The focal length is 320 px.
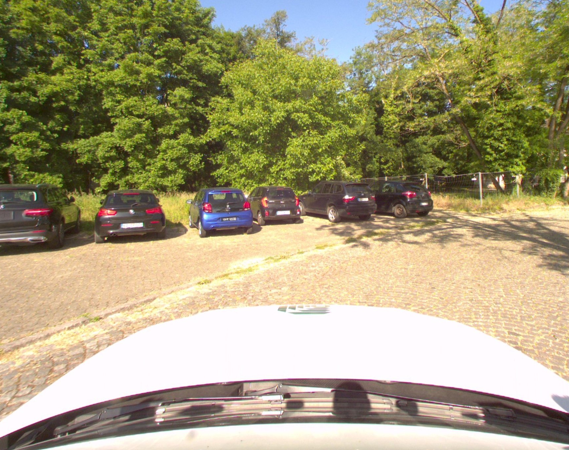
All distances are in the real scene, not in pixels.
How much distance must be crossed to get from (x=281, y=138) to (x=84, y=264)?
14.3m

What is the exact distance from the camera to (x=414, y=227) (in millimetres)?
11420

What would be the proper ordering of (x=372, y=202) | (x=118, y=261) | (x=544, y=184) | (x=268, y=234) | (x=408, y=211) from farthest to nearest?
(x=544, y=184) → (x=408, y=211) → (x=372, y=202) → (x=268, y=234) → (x=118, y=261)

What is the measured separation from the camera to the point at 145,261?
6.99 meters

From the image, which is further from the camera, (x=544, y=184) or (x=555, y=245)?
(x=544, y=184)

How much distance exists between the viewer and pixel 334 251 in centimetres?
733

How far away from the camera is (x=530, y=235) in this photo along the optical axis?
8695 mm

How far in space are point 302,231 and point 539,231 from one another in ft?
23.7

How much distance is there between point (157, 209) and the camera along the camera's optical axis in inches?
363

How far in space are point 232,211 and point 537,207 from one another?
17.2 m

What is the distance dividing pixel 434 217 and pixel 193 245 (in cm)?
1061

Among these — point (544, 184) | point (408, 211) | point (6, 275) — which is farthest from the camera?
point (544, 184)

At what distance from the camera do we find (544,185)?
18.4m

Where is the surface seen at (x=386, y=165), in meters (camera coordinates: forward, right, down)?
(38.17, 12.63, -7.17)

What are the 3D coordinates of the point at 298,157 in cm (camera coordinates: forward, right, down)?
(1872, 85, -395)

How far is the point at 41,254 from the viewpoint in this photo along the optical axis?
25.5 feet

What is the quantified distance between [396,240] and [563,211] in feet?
38.9

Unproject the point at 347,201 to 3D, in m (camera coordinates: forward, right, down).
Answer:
(12.38, 2.48, -0.93)

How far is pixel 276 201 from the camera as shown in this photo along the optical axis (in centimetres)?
1192

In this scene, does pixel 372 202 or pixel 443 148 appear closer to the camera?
pixel 372 202

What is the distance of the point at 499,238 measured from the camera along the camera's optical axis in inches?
332

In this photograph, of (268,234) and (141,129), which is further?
(141,129)

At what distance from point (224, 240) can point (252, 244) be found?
1032mm
